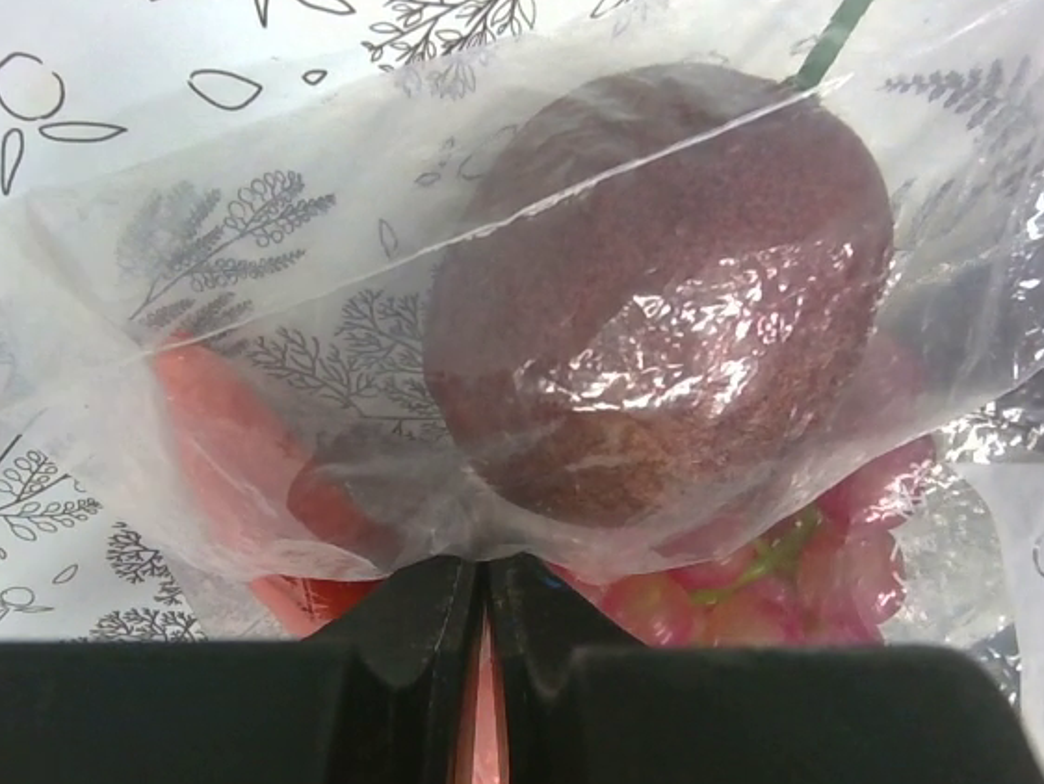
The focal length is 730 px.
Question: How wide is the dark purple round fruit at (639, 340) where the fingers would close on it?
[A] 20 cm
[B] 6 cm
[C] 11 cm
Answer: B

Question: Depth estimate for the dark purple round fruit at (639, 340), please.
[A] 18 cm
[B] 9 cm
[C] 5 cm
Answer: B

